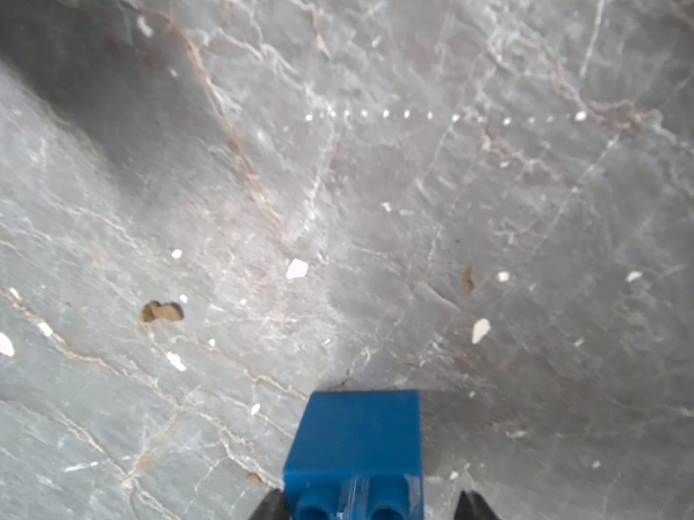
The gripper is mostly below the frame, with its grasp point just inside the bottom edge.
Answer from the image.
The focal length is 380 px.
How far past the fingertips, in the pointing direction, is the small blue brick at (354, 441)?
0.7 centimeters
